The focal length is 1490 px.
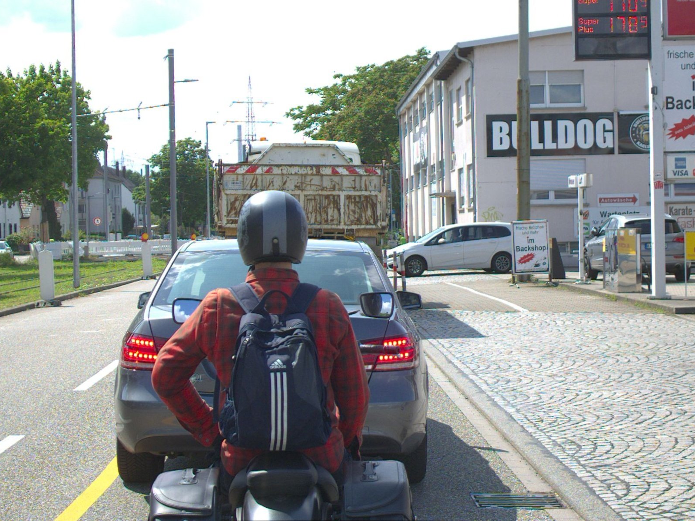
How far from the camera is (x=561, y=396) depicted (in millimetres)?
13325

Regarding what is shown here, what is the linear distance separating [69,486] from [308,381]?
460 cm

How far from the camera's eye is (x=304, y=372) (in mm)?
4633

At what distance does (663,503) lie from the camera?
8165 mm

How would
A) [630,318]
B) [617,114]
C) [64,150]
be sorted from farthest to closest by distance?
[64,150]
[617,114]
[630,318]

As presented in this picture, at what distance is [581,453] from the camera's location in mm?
9987

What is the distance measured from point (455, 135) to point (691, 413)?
5198 cm

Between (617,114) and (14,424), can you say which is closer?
(14,424)

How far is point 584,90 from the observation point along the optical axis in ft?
163

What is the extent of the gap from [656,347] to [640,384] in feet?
12.4

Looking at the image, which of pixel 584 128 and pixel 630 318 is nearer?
pixel 630 318

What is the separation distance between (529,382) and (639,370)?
1432 millimetres

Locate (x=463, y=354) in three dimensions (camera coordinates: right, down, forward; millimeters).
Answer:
(1394, 1115, 17856)

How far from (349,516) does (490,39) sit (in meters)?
45.7

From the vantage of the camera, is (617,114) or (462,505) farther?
(617,114)

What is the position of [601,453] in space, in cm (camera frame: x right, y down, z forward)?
(168, 127, 987)

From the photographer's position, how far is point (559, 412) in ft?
39.9

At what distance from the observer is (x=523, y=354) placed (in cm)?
1738

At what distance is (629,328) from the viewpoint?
2075 cm

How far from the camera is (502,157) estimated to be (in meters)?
49.6

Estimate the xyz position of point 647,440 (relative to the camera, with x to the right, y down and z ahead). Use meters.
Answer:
(2.10, 1.25, 10.45)

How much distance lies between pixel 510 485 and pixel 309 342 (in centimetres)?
468

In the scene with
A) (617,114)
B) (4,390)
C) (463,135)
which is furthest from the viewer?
(463,135)
